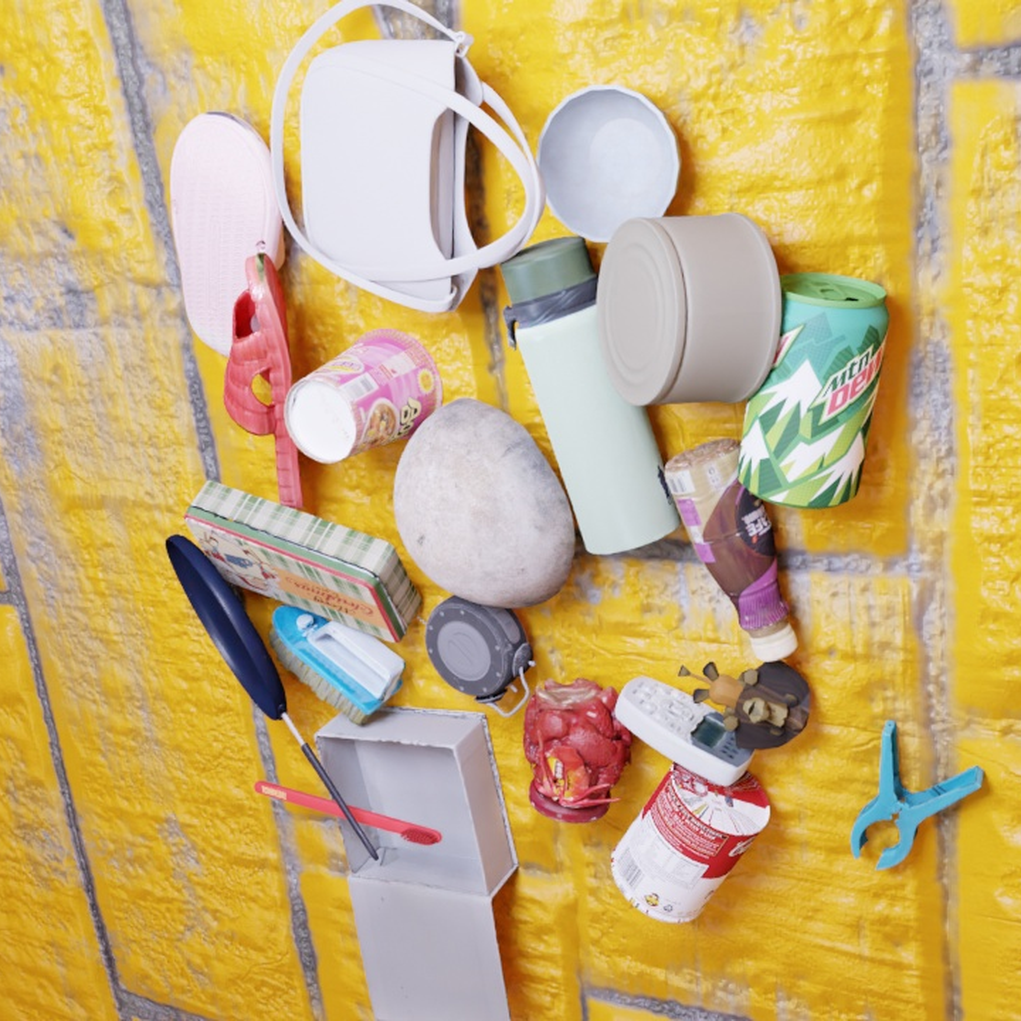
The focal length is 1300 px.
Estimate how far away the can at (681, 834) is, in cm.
105.7
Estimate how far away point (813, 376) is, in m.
0.835
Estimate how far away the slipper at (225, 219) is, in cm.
109.4
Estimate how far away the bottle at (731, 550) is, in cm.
95.9
